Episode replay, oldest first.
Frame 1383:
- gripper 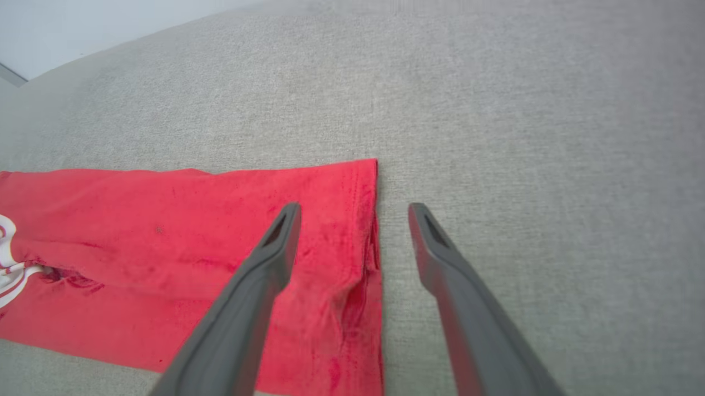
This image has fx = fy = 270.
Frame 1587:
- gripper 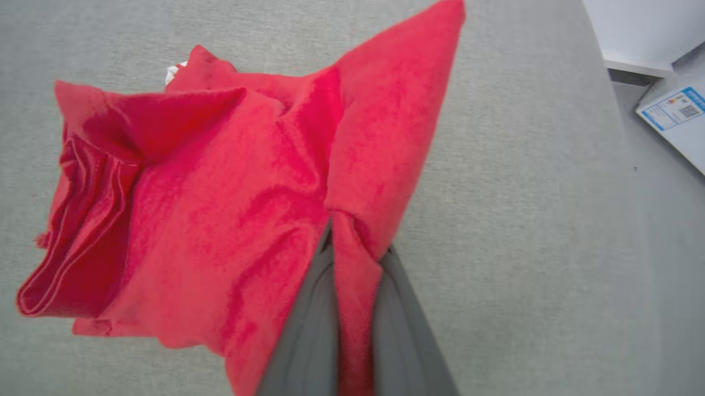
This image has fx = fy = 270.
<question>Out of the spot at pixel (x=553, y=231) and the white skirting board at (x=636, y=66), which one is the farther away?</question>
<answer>The white skirting board at (x=636, y=66).</answer>
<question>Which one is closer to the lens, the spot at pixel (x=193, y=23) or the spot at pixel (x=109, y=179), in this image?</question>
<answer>The spot at pixel (x=109, y=179).</answer>
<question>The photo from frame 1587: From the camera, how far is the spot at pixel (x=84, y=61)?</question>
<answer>About 19.7 cm.</answer>
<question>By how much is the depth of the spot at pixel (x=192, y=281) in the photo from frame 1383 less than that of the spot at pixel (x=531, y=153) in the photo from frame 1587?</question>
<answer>3.4 cm.</answer>
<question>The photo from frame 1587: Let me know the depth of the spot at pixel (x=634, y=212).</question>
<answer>About 21.4 cm.</answer>
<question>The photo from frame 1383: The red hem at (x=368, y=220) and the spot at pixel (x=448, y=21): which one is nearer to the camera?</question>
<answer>The red hem at (x=368, y=220).</answer>
